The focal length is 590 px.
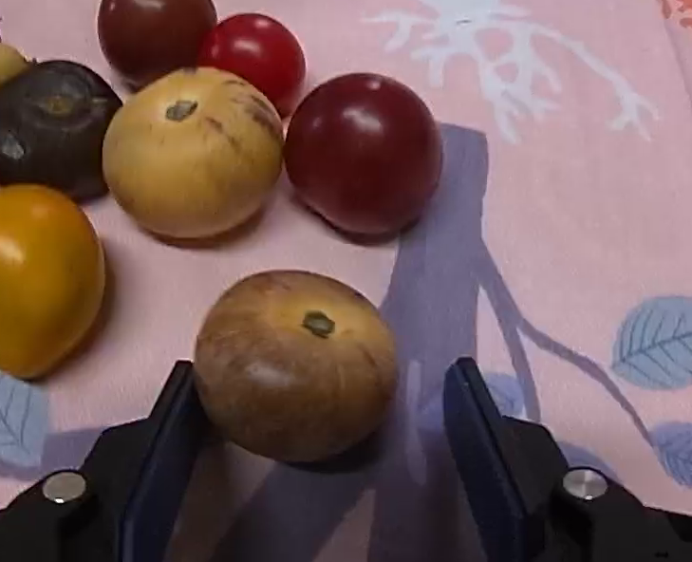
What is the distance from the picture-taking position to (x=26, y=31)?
18.5cm

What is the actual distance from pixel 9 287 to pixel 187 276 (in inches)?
1.88

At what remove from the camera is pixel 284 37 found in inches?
6.19

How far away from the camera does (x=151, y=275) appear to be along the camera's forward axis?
0.143 meters

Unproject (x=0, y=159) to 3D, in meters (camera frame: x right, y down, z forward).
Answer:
(-0.089, -0.030, 0.130)

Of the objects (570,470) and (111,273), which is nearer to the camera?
(570,470)

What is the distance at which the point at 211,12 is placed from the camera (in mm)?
163

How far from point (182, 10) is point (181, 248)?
7.2 cm

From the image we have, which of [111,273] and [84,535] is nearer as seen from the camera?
[84,535]

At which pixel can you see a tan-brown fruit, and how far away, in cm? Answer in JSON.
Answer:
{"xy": [296, 360], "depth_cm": 10.2}

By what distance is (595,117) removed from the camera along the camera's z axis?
0.583 ft

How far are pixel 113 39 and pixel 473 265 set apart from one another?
0.409 ft

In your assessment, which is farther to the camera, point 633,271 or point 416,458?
point 633,271

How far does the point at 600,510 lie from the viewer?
74mm

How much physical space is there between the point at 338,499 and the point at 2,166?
0.379 ft

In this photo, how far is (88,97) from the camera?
0.480ft

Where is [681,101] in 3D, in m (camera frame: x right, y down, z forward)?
(0.125, -0.063, 0.183)

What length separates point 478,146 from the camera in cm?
16.9
